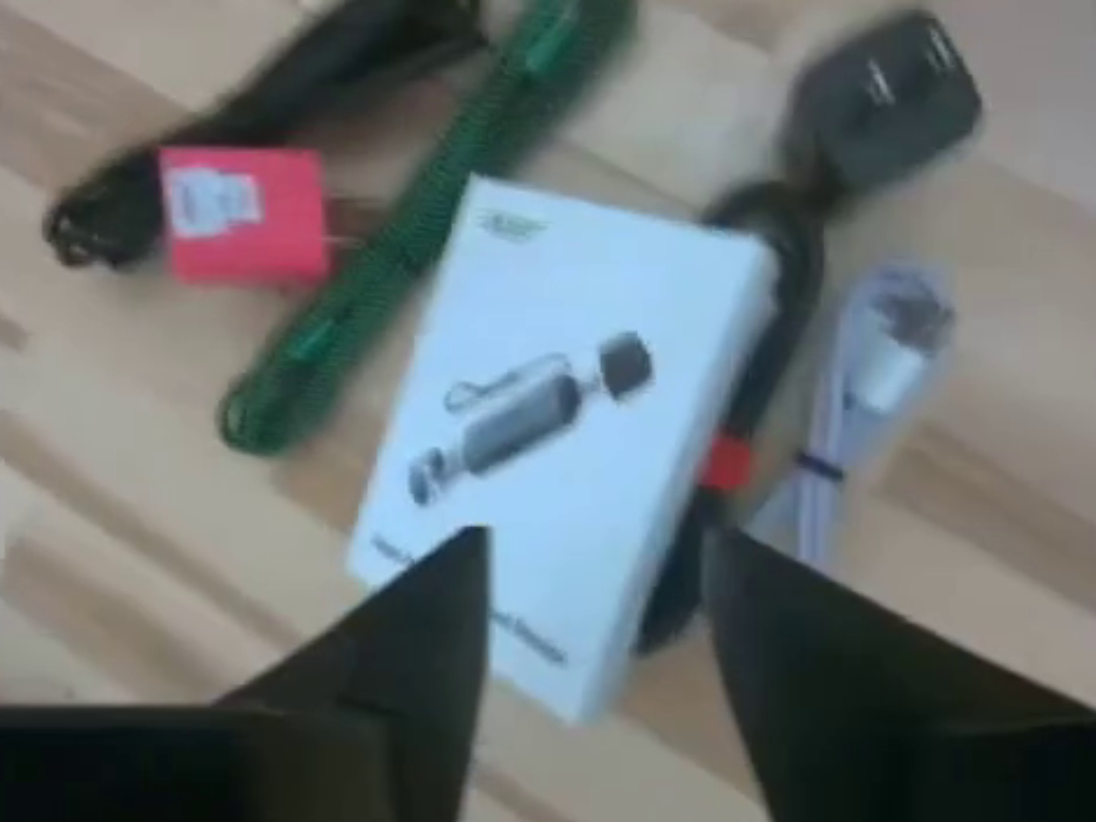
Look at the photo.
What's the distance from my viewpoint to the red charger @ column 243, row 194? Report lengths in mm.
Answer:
191 mm
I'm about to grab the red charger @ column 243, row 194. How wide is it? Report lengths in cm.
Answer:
3.8 cm
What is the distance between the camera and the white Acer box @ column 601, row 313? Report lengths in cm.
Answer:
17.4 cm
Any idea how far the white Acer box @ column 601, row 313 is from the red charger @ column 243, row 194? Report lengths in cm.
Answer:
9.6 cm
